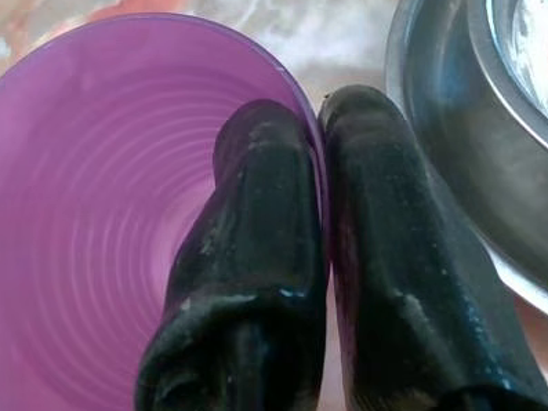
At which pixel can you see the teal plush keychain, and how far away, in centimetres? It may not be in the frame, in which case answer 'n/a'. n/a
Locate the purple cup and estimate the distance from the camera (centimetres). It may not be in the frame, in which case answer 'n/a'. (73, 233), 13.7 centimetres
If you measured straight from point (521, 109) to point (445, 24) with a ruler, what would you get? 6.1 centimetres
